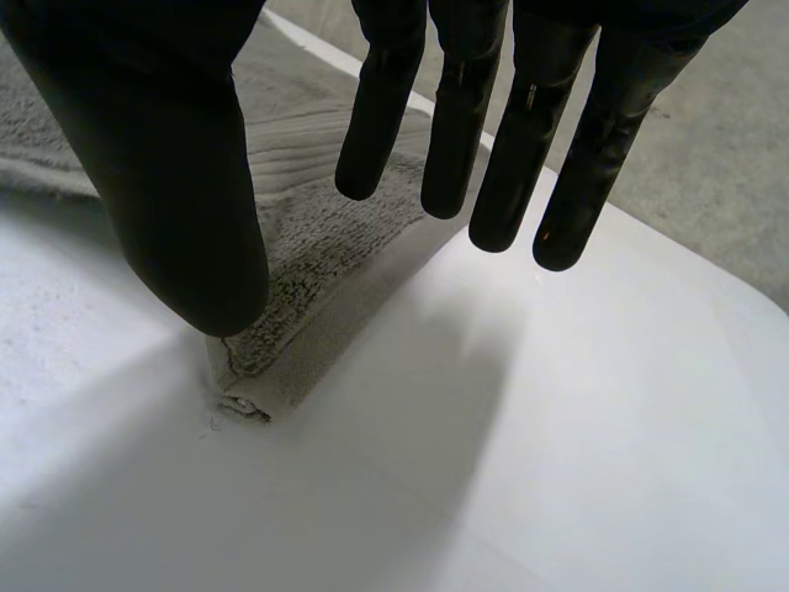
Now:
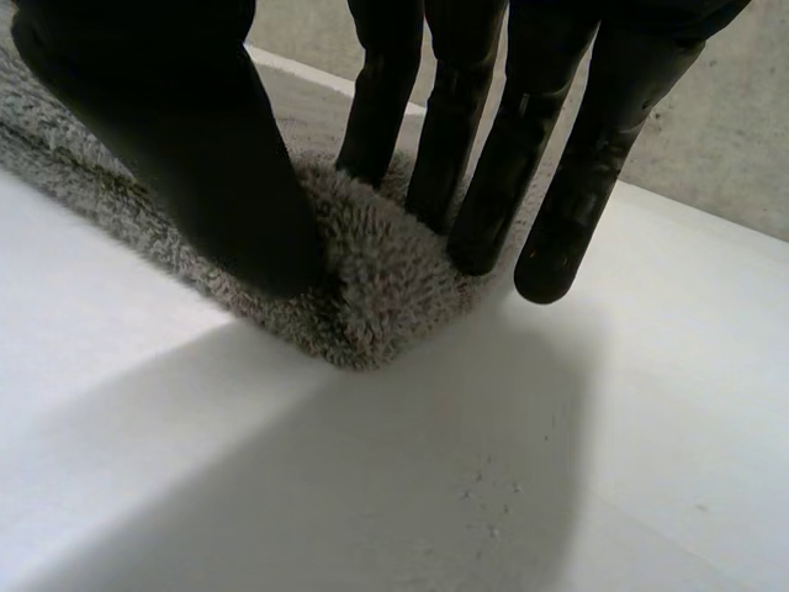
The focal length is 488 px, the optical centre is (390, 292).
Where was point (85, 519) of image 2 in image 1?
out of view
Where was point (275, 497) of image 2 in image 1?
out of view
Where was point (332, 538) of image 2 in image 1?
out of view
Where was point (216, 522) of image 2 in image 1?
out of view
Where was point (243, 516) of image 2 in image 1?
out of view
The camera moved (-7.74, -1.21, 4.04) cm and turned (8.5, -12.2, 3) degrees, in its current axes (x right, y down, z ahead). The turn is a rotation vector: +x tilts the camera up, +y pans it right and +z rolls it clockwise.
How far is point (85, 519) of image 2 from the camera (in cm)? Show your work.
Same point in image 1: out of view, so can't triangulate
Depth ≈ 7.5 cm
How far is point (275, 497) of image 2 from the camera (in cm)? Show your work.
Same point in image 1: out of view, so can't triangulate
Depth ≈ 8.4 cm
